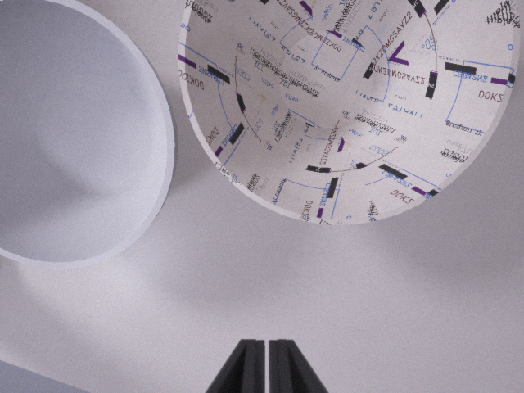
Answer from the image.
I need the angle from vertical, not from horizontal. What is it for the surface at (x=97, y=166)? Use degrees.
90
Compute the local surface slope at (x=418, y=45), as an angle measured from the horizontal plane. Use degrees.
57
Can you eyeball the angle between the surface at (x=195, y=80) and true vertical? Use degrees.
30
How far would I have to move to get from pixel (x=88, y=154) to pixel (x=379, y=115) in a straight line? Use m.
0.188
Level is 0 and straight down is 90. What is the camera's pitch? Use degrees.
77
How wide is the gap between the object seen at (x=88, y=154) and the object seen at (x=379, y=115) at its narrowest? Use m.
0.014
